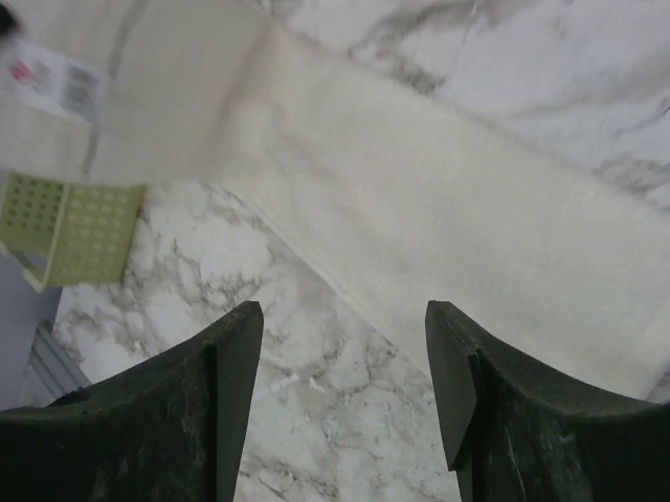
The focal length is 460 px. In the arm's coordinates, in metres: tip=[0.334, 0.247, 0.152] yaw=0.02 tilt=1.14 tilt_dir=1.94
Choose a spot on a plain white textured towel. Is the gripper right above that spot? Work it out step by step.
Plain white textured towel: pixel (422, 209)
Spot straight below the gripper: (503, 314)
Gap right in the image ~ -0.053 m
Gap up in the image ~ 0.072 m
Image right, in the arm's axes = (cos(yaw), sin(yaw)) = (cos(0.02), sin(0.02)) = (1.000, 0.020)
Image up, in the arm's axes = (-sin(yaw), cos(yaw)) = (-0.020, 1.000)
Move = gap right * image right + gap up * image up = -0.053 * (1.000, 0.020) + 0.072 * (-0.020, 1.000) = (-0.054, 0.071) m
Target = tip + move = (0.334, 0.247) + (-0.054, 0.071) = (0.280, 0.318) m
Length of the move = sqrt((-0.054)**2 + 0.071**2) = 0.089 m
Lined up (within 0.02 m)? 0.089 >= 0.02, so no
